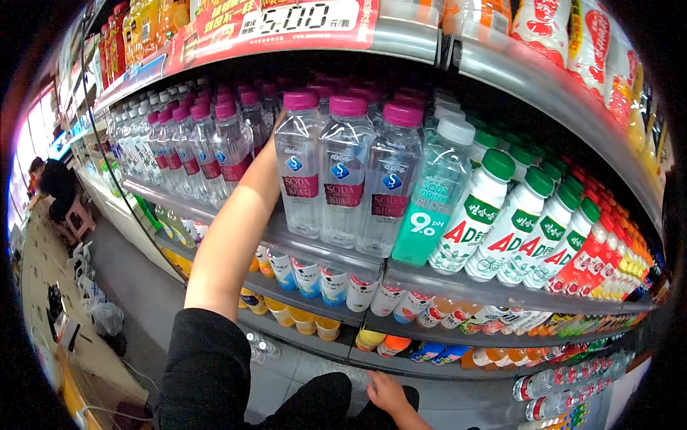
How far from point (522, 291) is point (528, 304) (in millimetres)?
33

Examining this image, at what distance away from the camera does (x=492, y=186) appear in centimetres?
20.1

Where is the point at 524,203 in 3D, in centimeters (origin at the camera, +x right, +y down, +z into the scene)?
(21.2, -2.1, 19.5)

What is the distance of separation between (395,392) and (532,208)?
49.9cm

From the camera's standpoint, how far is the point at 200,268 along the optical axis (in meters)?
0.230

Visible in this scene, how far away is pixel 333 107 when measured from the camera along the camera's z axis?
19.9 centimetres

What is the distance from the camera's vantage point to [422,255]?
30.3 cm

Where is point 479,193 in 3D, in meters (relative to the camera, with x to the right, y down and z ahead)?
(0.149, -0.031, 0.208)

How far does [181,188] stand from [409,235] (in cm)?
45.5

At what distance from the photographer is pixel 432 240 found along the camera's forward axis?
0.275 meters

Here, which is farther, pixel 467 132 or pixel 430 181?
pixel 430 181

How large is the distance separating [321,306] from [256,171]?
427 millimetres

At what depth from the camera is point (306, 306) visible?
0.584 m

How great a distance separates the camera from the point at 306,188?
0.884 feet

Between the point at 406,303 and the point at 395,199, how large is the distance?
1.071ft

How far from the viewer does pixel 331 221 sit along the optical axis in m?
0.326

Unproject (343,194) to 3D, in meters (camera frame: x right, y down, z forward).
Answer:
(-0.002, -0.032, 0.258)

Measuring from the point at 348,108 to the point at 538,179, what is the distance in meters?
0.229

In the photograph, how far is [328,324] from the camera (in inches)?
25.89
